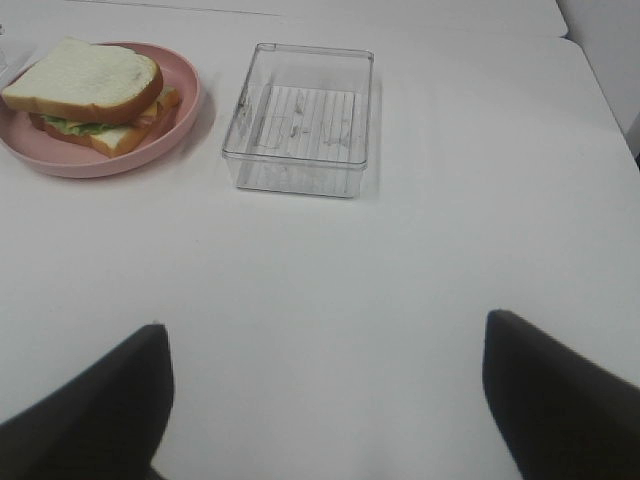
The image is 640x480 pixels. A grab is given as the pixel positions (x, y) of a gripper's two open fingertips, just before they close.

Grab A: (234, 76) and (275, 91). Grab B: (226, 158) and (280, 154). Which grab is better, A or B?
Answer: A

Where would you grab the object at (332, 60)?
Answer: [[230, 112], [262, 115]]

